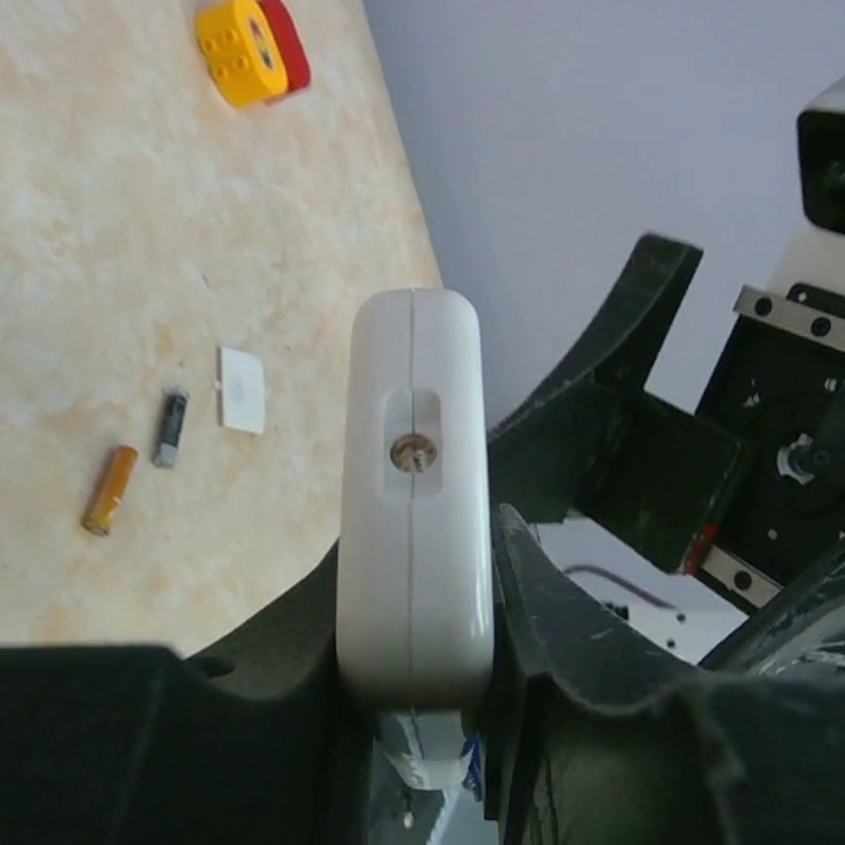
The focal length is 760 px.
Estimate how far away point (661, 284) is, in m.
0.244
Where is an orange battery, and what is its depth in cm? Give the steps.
Pixel: (122, 458)
Endpoints: (93, 532), (126, 445)
Span in pixels = √((126 - 93)² + (532 - 445)²) = 93 px
Actual span ≈ 4.3 cm
Depth = focal length × actual span / span in pixels = 760 × 4.3 / 93 = 35.1 cm
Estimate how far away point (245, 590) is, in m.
0.428
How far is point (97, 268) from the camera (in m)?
0.370
